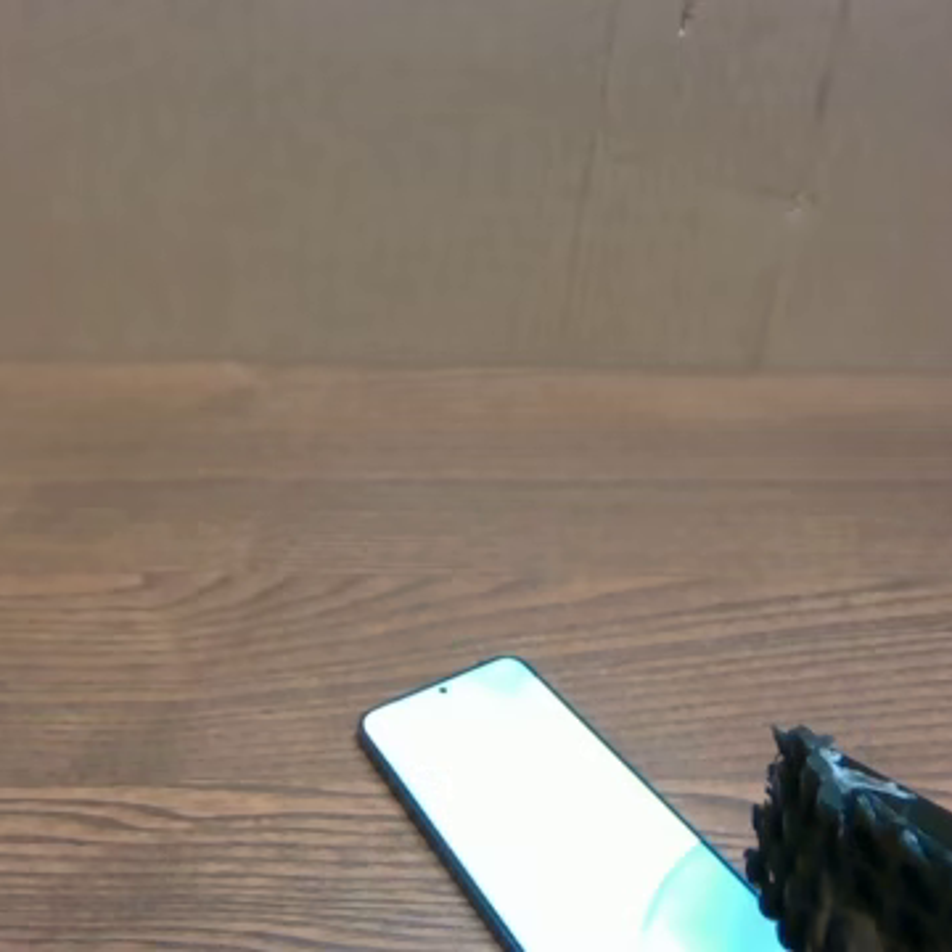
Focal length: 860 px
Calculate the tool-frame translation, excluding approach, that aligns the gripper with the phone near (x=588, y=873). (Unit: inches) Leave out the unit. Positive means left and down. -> [-2.7, 6.1]
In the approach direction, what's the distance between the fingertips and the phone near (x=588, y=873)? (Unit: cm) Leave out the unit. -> 11.3
